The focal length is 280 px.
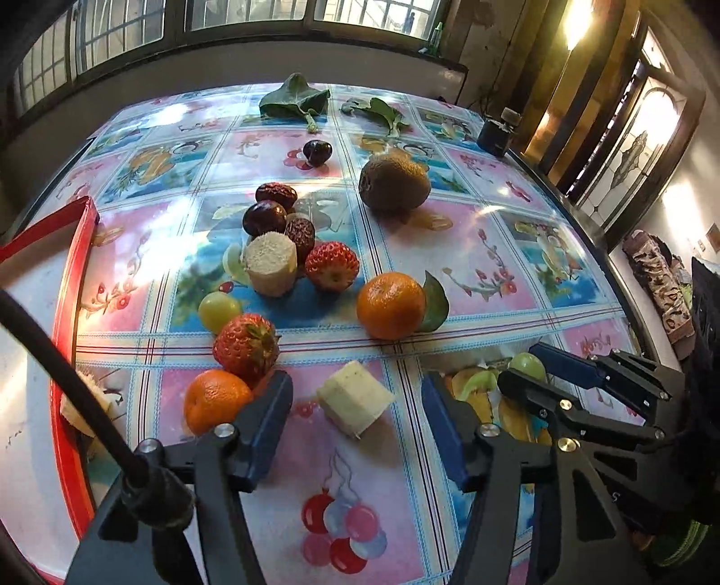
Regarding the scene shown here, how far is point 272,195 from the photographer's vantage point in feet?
0.597

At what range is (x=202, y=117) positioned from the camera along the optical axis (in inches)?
11.49

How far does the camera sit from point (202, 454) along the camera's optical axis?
61 millimetres

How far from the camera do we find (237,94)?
13.23 inches

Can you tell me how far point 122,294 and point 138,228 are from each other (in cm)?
6.5

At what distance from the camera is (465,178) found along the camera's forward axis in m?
0.289

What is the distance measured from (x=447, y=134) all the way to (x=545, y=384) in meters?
0.423

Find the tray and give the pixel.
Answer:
[74, 270]

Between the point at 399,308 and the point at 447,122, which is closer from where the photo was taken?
the point at 399,308

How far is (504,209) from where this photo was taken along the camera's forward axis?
26.7cm

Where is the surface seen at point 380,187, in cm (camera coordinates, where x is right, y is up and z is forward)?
(1.7, 8.5, 18.9)

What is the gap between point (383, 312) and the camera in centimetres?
13.3

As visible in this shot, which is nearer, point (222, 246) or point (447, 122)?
point (222, 246)

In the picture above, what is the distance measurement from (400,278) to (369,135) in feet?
0.874

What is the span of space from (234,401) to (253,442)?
31 mm

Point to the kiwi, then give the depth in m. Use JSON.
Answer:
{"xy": [394, 187], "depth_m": 0.191}

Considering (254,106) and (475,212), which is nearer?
(475,212)

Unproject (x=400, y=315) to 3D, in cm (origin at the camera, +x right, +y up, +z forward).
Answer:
(2.1, -0.6, 13.2)

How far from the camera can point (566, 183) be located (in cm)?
122.7
